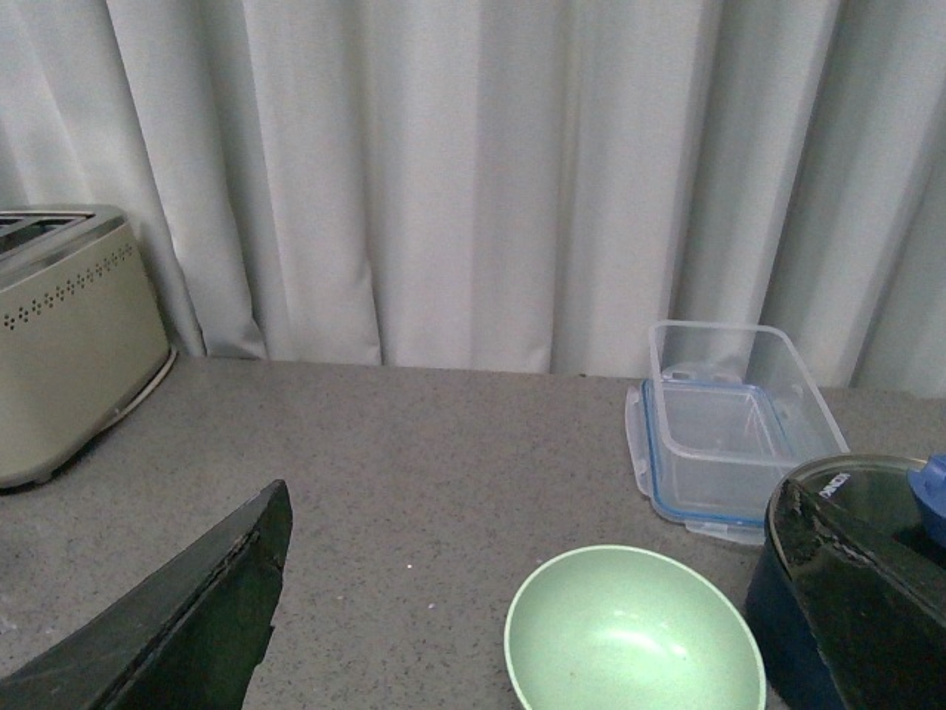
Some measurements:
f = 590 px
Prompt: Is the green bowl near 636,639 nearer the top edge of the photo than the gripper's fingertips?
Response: No

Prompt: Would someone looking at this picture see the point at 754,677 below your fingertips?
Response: Yes

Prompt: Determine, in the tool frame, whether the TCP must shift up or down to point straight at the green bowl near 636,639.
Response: Down

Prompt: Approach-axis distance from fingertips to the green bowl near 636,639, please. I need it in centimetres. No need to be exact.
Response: ~15 centimetres

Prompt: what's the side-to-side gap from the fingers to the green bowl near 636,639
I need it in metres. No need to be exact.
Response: Right by 0.09 metres

